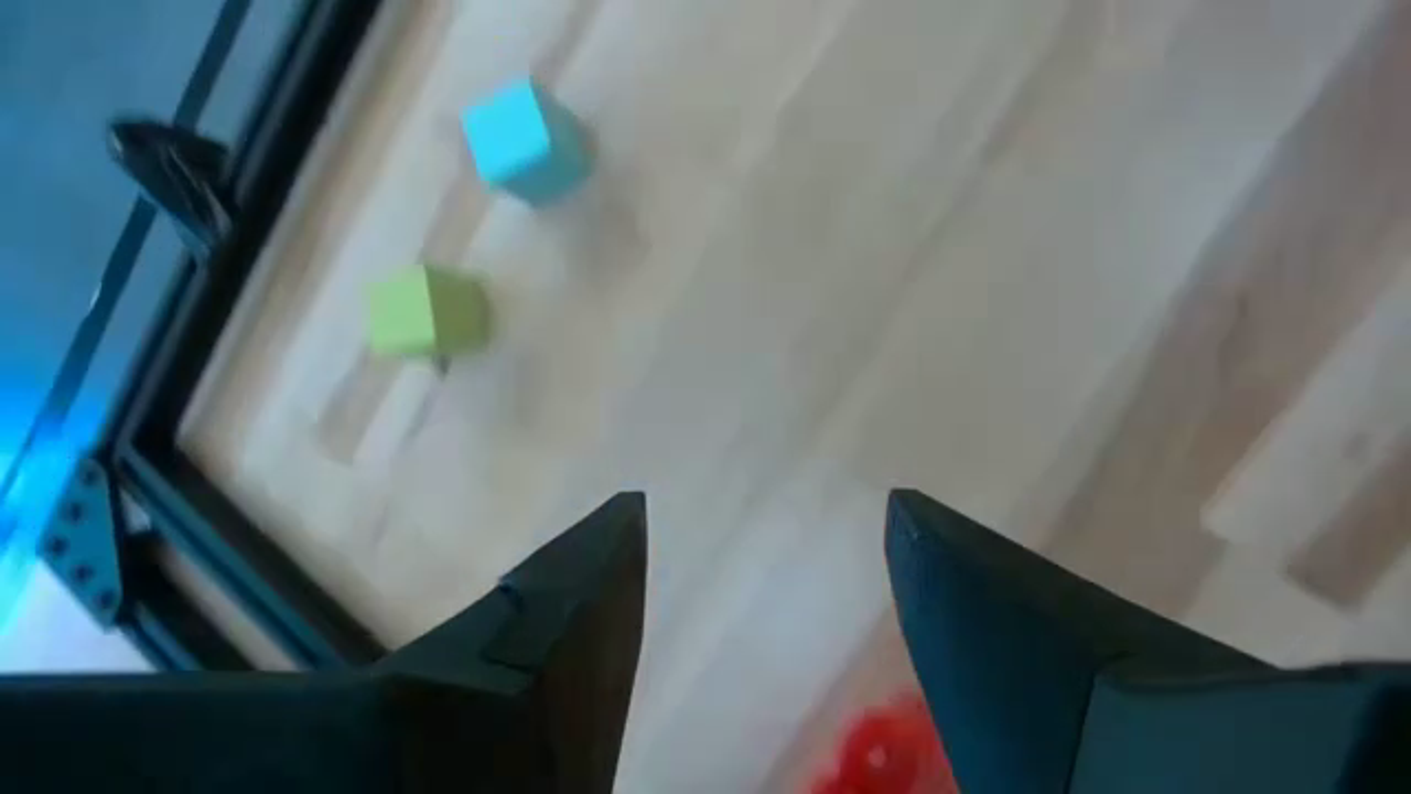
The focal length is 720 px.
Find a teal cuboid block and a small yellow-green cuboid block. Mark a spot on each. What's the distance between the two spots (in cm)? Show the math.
Teal cuboid block: at (525, 135), depth ≈ 24.6 cm
Small yellow-green cuboid block: at (428, 307), depth ≈ 25.9 cm
Gap in the image plane ≈ 6.9 cm
Depth gap = 25.9 − 24.6 = 1.3 cm
Distance = √(gap in the image plane² + depth gap²) = √(6.9² + 1.3²) = 7.0 cm
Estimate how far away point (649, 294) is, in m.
0.263
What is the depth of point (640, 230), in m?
0.264
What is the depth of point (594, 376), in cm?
27.0
